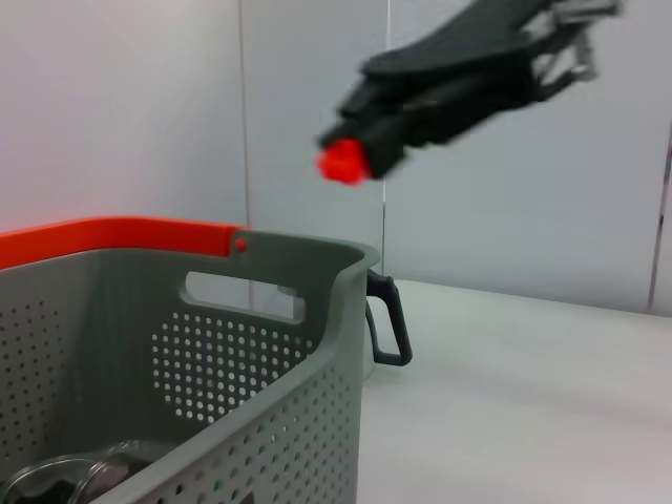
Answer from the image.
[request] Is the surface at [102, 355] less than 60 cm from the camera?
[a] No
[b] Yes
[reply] b
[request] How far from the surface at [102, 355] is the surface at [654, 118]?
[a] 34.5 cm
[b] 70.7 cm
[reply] b
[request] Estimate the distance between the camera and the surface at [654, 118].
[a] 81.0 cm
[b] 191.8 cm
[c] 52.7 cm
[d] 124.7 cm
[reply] a
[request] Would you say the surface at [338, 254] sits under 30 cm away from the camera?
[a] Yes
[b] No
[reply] b
